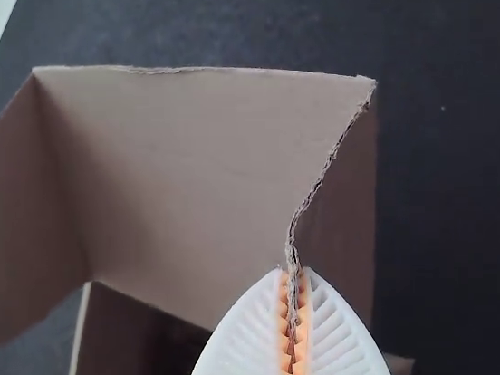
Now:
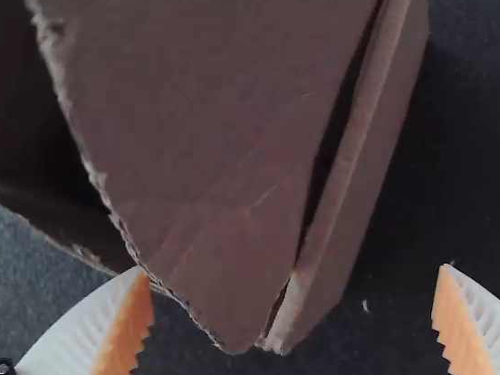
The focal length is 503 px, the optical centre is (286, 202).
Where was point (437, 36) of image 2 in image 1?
[420, 357]
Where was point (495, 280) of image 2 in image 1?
out of view
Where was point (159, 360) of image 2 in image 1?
out of view
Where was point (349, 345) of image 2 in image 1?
out of view
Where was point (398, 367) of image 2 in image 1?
out of view
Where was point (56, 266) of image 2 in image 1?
out of view
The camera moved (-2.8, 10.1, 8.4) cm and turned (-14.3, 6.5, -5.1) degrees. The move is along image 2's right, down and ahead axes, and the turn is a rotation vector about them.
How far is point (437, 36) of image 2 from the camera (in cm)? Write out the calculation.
Match in image 1: (420, 357)
Lens distortion: too large to triangulate
Depth ~ 20.7 cm
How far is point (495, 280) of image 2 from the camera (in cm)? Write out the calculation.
Match in image 1: out of view, so can't triangulate
Depth ~ 19.7 cm
